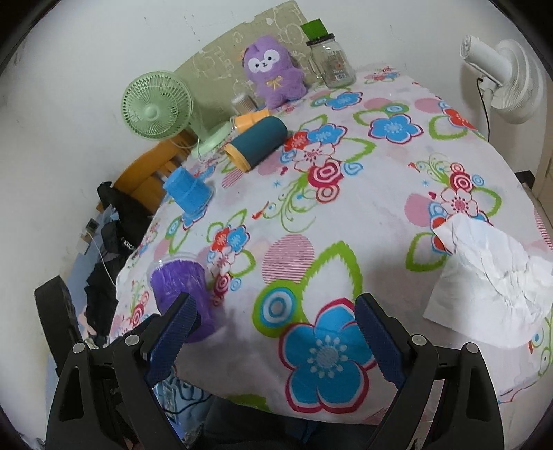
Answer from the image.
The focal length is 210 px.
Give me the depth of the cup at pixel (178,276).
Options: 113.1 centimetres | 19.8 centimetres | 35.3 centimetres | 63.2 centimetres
19.8 centimetres
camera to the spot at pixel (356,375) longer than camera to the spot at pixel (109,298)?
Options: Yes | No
No
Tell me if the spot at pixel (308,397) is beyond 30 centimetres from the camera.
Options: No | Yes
No
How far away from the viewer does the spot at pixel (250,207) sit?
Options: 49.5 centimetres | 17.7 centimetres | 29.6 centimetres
29.6 centimetres
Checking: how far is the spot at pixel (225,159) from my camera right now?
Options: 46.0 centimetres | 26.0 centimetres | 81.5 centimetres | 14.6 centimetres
46.0 centimetres
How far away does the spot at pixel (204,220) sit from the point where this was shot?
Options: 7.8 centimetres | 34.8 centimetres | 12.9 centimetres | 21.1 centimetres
34.8 centimetres
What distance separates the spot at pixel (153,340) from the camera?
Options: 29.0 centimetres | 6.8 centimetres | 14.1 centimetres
6.8 centimetres
